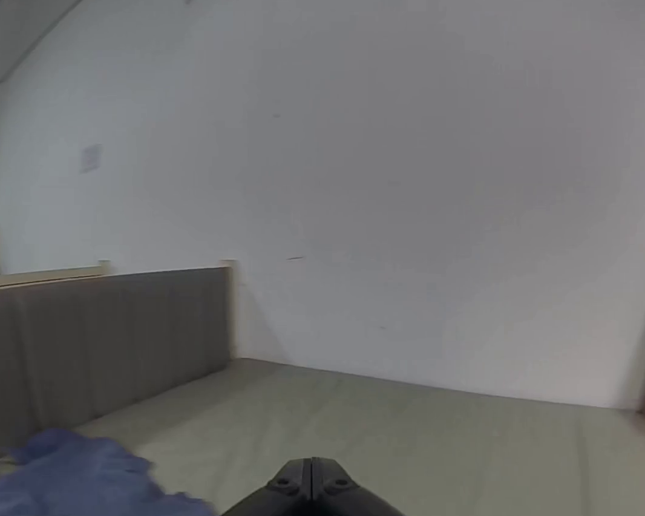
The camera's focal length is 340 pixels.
The spot at pixel 512,309 or the shirt at pixel 56,509, which one's closer?
Answer:
The shirt at pixel 56,509
The spot at pixel 114,179 or the spot at pixel 355,73, which one's closer?
Answer:
The spot at pixel 355,73
The spot at pixel 473,101 or the spot at pixel 592,414, which one's closer?
Answer:
The spot at pixel 592,414
